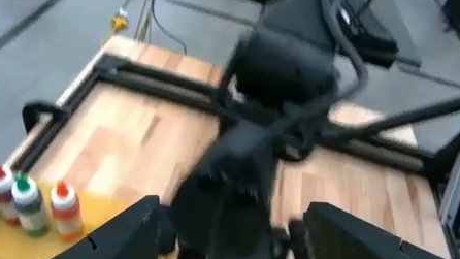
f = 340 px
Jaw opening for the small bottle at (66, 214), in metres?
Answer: about 0.030m
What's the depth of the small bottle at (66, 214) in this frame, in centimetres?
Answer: about 41.8cm
